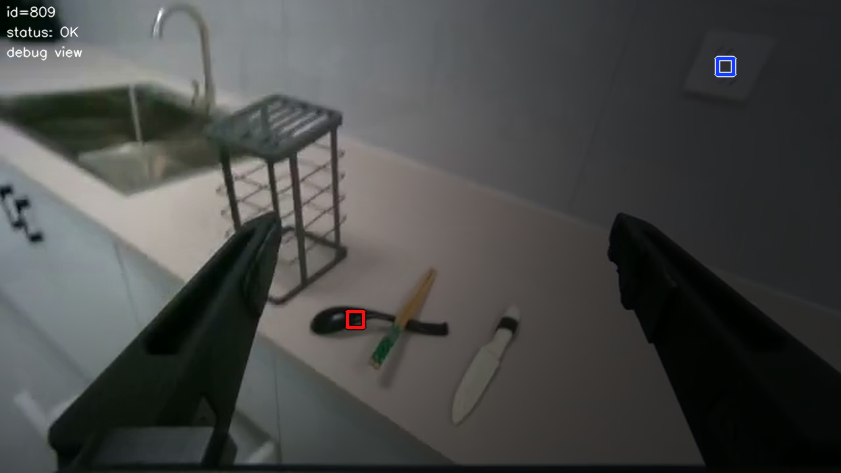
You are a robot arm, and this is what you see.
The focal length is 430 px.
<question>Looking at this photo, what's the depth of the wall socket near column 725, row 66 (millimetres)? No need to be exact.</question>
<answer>660 mm</answer>
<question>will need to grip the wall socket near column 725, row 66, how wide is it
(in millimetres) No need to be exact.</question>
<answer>96 mm</answer>
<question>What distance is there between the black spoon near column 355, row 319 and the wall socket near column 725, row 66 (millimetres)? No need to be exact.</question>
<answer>684 mm</answer>
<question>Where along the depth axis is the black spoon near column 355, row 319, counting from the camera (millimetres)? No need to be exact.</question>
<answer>503 mm</answer>
